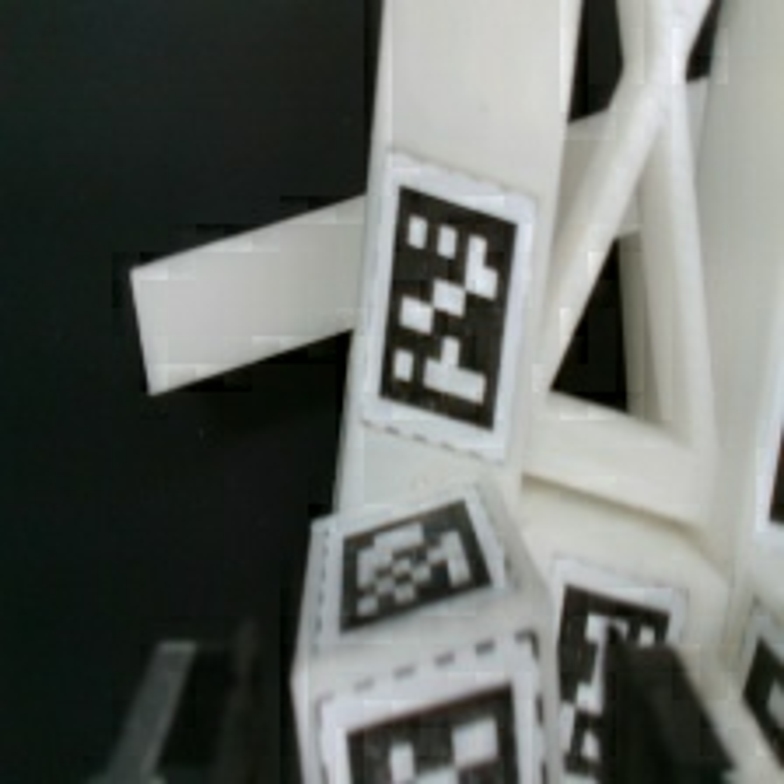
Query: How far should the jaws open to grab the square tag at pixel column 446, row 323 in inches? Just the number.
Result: 1.0
